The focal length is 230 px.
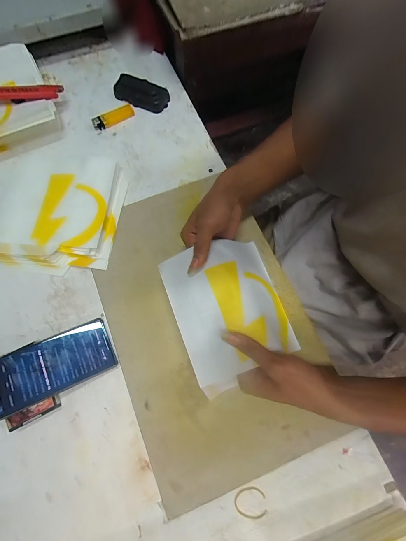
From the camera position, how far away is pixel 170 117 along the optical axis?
46.3cm

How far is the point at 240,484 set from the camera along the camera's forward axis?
0.936 feet

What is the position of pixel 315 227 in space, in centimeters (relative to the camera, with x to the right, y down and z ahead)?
(20.4, -7.7, 44.1)

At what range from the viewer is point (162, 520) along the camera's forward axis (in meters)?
0.269

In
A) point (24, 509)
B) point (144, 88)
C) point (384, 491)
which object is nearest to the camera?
point (24, 509)

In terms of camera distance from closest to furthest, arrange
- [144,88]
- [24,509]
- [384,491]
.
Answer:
[24,509] → [384,491] → [144,88]

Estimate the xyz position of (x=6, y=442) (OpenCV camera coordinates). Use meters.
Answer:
(-0.262, 0.231, 0.282)

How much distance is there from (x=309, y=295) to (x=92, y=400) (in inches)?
15.49

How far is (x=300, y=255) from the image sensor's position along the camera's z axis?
1.456 feet

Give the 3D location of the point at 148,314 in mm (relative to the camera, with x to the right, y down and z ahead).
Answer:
(-87, 70, 351)

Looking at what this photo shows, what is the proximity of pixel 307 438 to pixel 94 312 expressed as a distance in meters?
0.349

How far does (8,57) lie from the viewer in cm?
43.2

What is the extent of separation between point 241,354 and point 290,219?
0.305 meters

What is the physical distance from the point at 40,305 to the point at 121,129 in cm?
35.3

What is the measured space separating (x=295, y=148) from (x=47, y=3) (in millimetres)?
495

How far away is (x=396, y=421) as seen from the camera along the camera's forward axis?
0.244 m

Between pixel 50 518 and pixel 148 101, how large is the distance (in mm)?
666

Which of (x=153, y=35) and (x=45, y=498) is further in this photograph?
(x=153, y=35)

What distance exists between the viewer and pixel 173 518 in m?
0.270

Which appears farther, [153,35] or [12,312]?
[153,35]

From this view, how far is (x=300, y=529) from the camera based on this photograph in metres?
0.275

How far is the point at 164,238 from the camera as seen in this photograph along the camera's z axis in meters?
0.380
